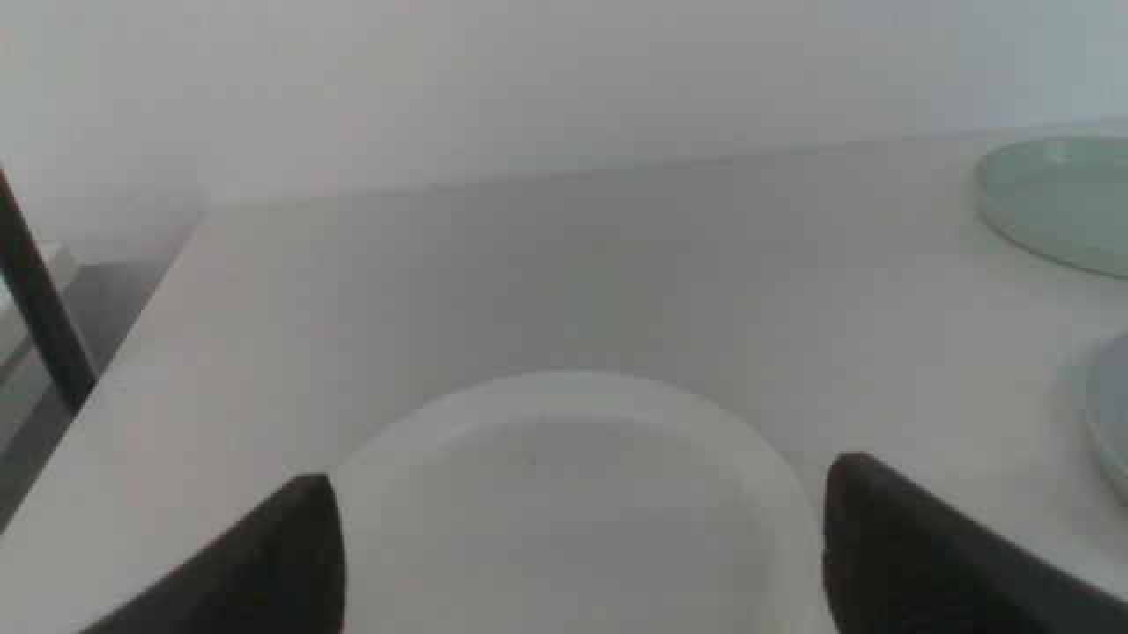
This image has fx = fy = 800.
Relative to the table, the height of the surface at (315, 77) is 4 in.
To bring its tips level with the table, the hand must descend 6 in.
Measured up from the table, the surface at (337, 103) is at 3 in.
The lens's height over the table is 9 in.
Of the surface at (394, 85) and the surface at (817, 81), the surface at (394, 85) is higher.
